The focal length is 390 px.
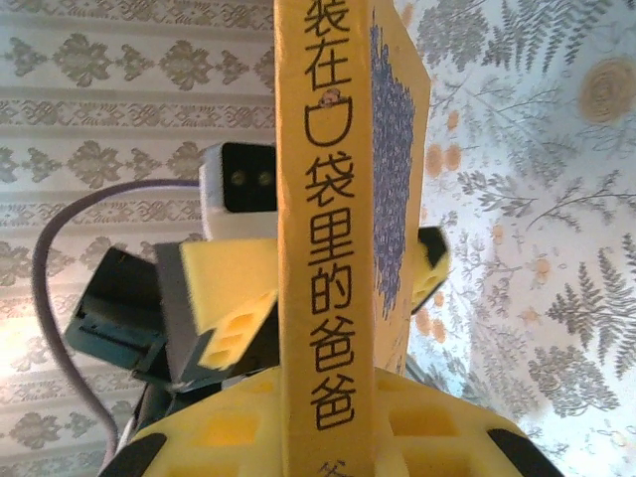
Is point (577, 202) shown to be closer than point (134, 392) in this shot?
Yes

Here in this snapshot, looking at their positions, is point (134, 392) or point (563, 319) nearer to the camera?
point (563, 319)

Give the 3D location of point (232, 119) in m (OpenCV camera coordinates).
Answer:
(-0.136, -0.181, 0.591)

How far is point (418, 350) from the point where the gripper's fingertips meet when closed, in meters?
0.459

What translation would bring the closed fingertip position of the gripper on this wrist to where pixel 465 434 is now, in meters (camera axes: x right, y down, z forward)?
(0.022, -0.005, -0.033)

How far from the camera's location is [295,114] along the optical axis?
5.2 cm

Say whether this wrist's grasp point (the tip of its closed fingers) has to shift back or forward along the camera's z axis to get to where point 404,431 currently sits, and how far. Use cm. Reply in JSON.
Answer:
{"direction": "back", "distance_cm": 2.3}

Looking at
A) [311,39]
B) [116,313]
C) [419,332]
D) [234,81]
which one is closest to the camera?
[311,39]

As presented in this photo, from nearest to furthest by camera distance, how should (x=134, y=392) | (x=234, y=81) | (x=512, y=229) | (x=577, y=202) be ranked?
(x=577, y=202), (x=512, y=229), (x=234, y=81), (x=134, y=392)

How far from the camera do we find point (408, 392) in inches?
2.96

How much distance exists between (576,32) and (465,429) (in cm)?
30.5

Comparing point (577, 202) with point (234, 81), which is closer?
point (577, 202)

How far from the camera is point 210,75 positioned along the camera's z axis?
1.870 feet

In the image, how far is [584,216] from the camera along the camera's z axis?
26.4 centimetres

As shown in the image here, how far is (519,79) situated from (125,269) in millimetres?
333

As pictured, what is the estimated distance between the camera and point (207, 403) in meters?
0.072

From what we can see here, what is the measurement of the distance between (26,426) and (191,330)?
27.56 inches

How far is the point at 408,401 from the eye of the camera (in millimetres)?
72

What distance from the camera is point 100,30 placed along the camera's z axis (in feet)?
1.726

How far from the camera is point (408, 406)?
0.071 meters

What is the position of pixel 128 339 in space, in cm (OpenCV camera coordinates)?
(-12.3, 6.5, 24.7)

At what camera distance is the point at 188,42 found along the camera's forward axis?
55.4 centimetres

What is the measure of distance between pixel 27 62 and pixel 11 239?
0.249 m

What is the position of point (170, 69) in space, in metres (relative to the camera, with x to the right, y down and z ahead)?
(-0.218, -0.244, 0.556)

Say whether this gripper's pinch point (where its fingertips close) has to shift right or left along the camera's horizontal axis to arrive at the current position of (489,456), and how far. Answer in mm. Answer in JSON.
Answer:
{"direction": "right", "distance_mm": 23}

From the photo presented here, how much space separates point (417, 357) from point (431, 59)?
37.6cm

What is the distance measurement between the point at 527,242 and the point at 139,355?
1.003 ft
